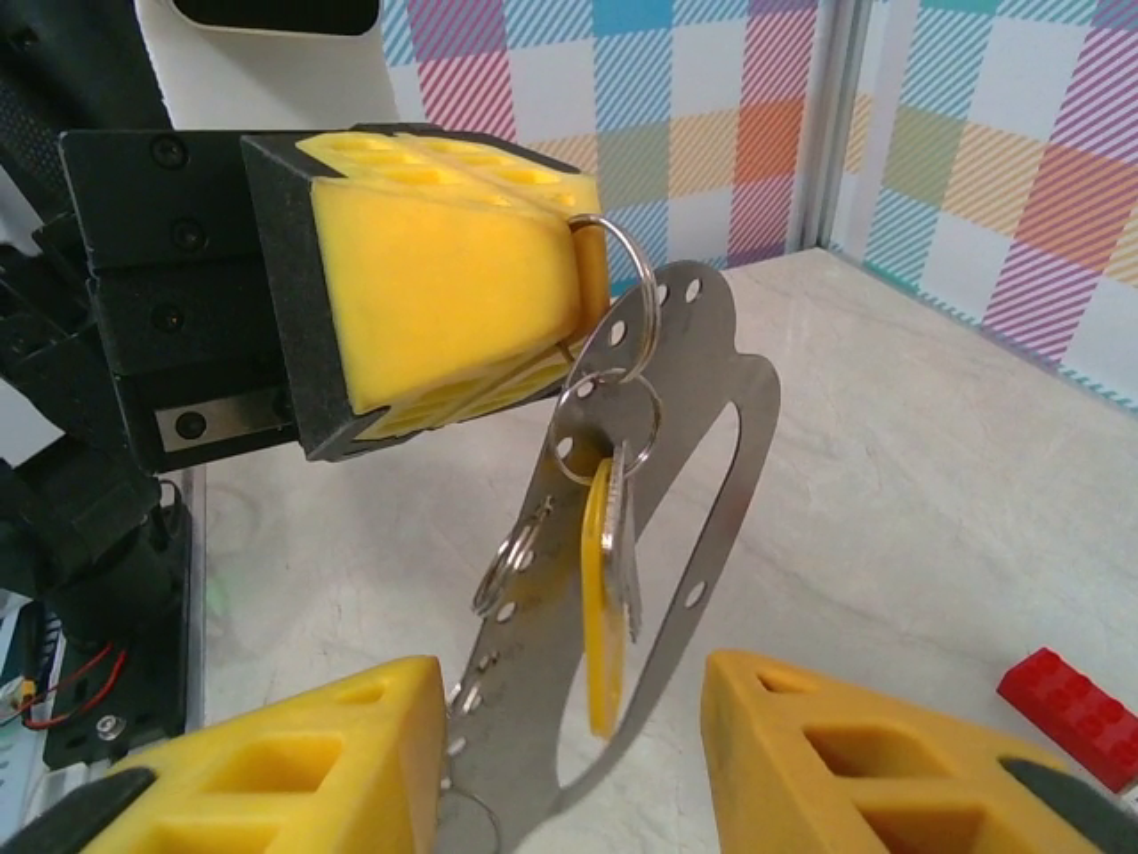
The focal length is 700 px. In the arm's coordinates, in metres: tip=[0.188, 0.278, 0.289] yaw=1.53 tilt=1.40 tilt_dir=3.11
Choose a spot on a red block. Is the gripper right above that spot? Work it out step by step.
Red block: pixel (1053, 694)
Spot straight below the gripper: below the image
Error right in the image ≈ 0.241 m
Error up in the image ≈ 0.156 m
Image right, in the arm's axes = (cos(yaw), sin(yaw)) = (cos(1.53), sin(1.53)) = (0.041, 0.999)
Image up, in the arm's axes = (-sin(yaw), cos(yaw)) = (-0.999, 0.041)
Move = error right × image right + error up × image up = 0.241 × (0.041, 0.999) + 0.156 × (-0.999, 0.041) = (-0.146, 0.247) m
New position = tip + move = (0.188, 0.278) + (-0.146, 0.247) = (0.042, 0.525) m
Length of the move = √((-0.146)² + 0.247²) = 0.287 m
Lined up (within 0.02 m)? 0.287 ≥ 0.02, so no
